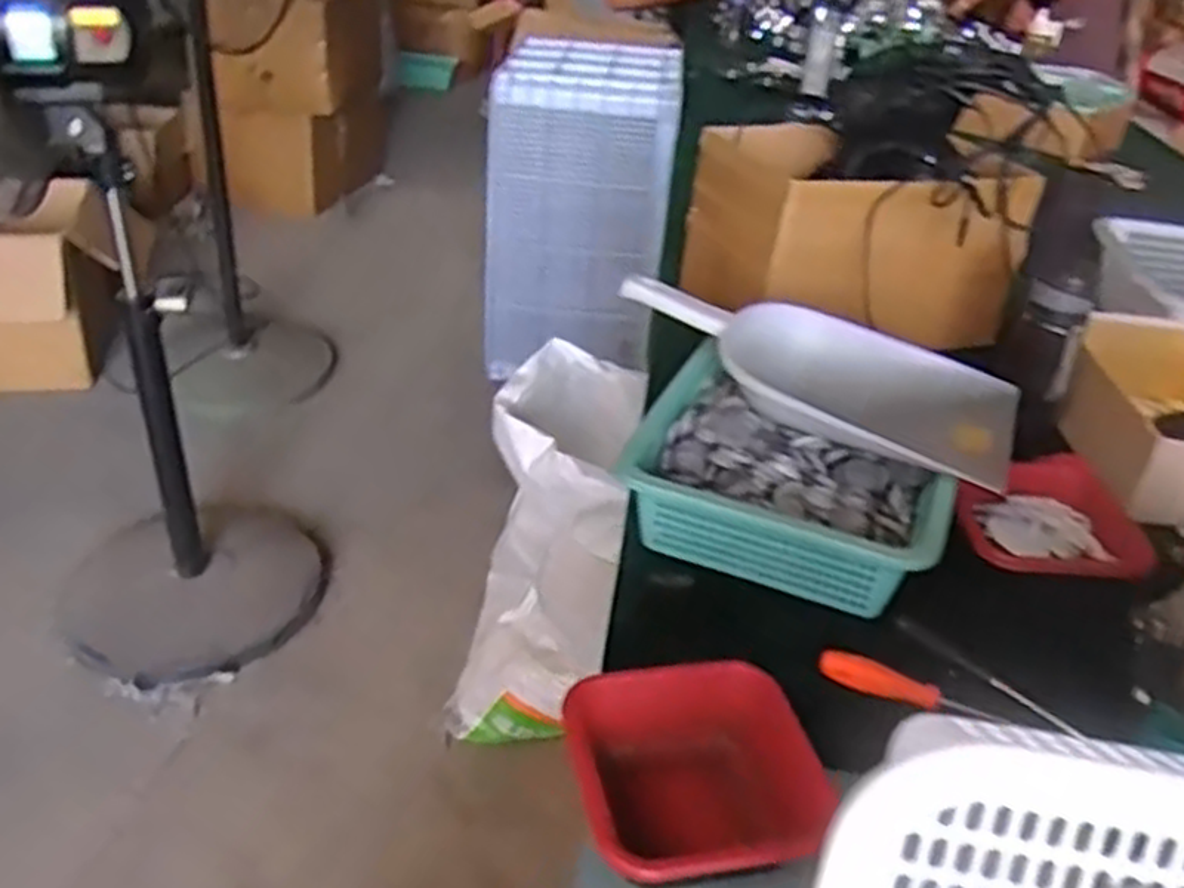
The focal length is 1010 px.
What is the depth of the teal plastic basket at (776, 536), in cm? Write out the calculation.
Edges: (648, 409), (931, 568)
Actual size ≈ 30.1 cm
Apparent size = √((931 − 648)² + (568 − 409)²) = 325 px
Distance = focal length × actual size ÷ apparent size = 1010 × 30.1 ÷ 325 = 93.5 cm
